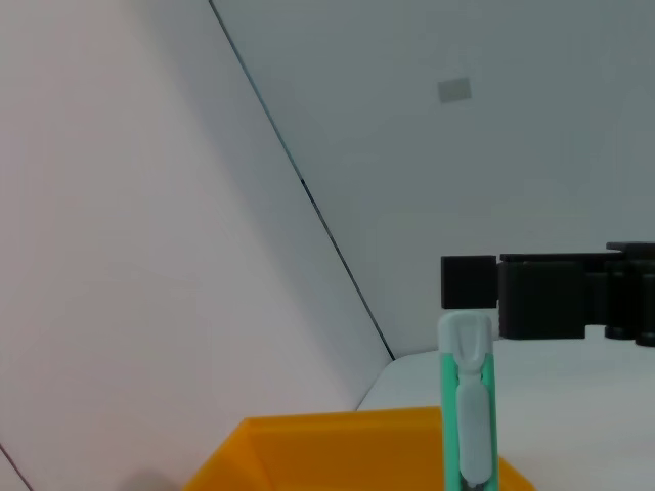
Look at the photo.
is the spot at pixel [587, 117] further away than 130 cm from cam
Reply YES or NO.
NO

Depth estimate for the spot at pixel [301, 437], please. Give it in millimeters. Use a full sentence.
In camera coordinates, the spot at pixel [301, 437] has a depth of 439 mm.

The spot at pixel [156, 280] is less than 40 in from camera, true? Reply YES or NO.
YES

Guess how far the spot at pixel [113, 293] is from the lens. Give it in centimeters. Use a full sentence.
The camera sees the spot at pixel [113, 293] at a depth of 48.7 cm.

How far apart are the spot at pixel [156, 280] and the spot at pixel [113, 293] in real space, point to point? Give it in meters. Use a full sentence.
The straight-line distance between the spot at pixel [156, 280] and the spot at pixel [113, 293] is 0.040 m.

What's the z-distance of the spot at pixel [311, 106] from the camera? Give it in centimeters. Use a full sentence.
The distance from the camera to the spot at pixel [311, 106] is 63.8 cm.

